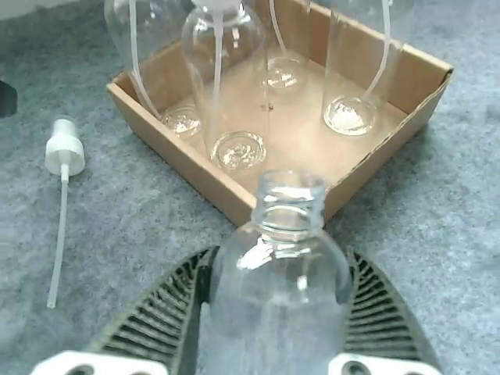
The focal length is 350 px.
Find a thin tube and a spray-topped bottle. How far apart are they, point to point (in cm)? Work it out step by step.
Thin tube: pixel (58, 263), depth ≈ 18.5 cm
Spray-topped bottle: pixel (369, 30), depth ≈ 18.5 cm
Difference in the image plane ≈ 20.3 cm
Depth difference = 18.5 - 18.5 = 0.0 cm
Total distance = √(difference in the image plane² + depth difference²) = √(20.3² + 0.0²) = 20.3 cm
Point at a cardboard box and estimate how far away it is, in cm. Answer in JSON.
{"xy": [346, 160], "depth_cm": 23.3}
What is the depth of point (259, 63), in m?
0.174
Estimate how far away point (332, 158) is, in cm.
23.5
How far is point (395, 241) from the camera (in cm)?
19.9
